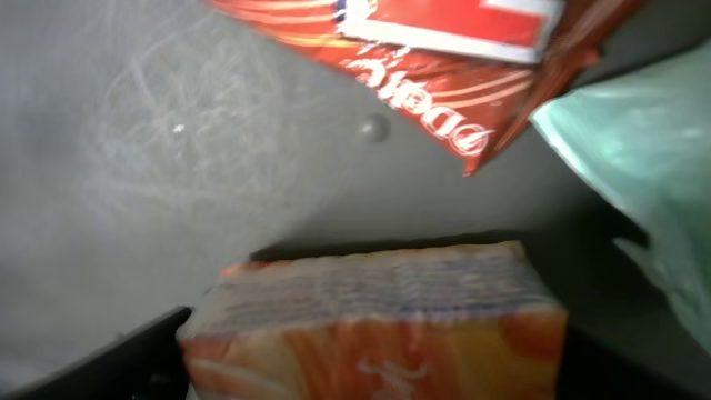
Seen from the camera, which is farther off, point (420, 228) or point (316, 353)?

point (420, 228)

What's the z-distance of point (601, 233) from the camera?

about 3.3in

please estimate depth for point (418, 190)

about 3.3in

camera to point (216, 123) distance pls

about 3.3in

